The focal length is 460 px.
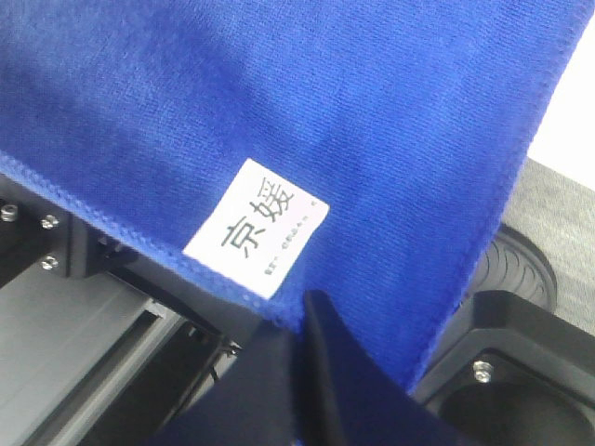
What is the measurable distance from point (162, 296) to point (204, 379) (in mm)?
77

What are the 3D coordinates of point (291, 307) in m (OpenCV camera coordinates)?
(-0.001, 0.023, 0.106)

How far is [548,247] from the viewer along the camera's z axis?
100.6 centimetres

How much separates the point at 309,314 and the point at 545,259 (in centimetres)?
104.9

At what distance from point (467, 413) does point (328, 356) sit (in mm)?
172

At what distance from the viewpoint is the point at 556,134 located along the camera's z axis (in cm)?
19.5

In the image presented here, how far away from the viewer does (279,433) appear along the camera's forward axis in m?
0.06

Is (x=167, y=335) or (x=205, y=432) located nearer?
(x=205, y=432)

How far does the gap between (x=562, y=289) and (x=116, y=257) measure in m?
1.02

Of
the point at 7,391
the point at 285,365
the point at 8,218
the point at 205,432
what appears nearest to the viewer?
the point at 205,432

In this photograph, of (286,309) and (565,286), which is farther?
(565,286)

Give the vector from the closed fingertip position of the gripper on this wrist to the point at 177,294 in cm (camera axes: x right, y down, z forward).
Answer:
(-9.9, 4.1, 26.3)

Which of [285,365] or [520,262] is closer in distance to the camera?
[285,365]

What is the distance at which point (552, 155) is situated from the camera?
0.657 feet

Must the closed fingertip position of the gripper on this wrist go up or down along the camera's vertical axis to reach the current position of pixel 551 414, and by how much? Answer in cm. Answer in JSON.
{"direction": "down", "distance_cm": 5.9}

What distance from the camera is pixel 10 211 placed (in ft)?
0.92

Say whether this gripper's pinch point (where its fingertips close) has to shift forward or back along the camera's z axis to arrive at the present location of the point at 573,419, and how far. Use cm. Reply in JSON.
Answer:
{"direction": "forward", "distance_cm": 8.4}

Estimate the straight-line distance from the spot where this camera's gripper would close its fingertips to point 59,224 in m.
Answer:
0.22

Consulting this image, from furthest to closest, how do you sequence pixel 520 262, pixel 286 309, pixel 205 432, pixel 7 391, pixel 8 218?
pixel 520 262 > pixel 7 391 > pixel 8 218 > pixel 286 309 > pixel 205 432

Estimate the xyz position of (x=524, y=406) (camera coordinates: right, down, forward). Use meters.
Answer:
(0.101, 0.089, 0.208)

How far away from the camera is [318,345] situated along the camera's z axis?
3.57 inches

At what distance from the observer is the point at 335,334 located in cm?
9.3

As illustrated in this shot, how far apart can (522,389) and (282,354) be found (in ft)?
0.58

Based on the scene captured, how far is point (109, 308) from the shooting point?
0.41 m

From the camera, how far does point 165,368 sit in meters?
0.39

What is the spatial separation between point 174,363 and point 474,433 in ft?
0.83

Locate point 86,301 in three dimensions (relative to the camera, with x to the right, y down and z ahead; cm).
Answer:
(-18.4, 8.3, 40.9)
